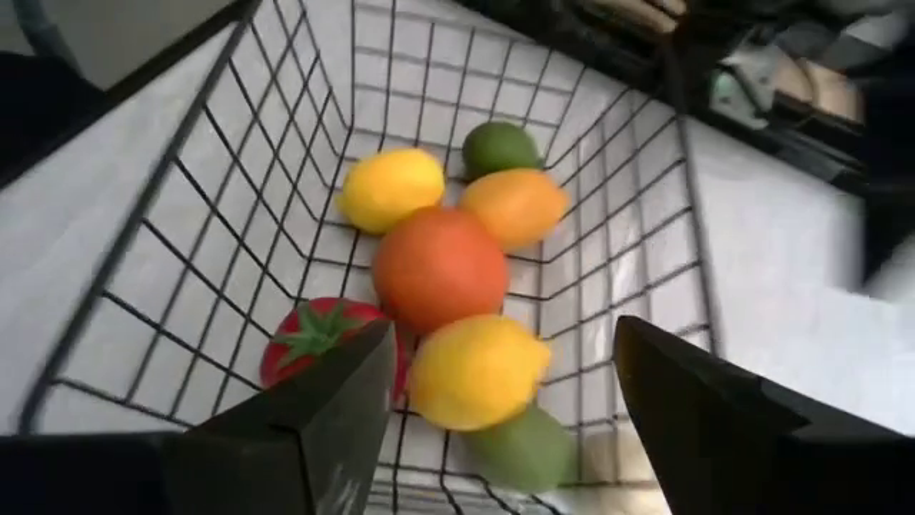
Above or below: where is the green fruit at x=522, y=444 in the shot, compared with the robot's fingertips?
Below.

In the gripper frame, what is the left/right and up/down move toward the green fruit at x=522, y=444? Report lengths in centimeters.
1.7 cm right; 10.0 cm down.

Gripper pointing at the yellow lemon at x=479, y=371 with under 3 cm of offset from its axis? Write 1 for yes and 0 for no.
0

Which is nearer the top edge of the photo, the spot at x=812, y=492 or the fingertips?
The fingertips.

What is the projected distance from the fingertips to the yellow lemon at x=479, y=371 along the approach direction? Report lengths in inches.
2.7 in.

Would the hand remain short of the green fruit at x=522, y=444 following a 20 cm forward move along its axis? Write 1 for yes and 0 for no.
0

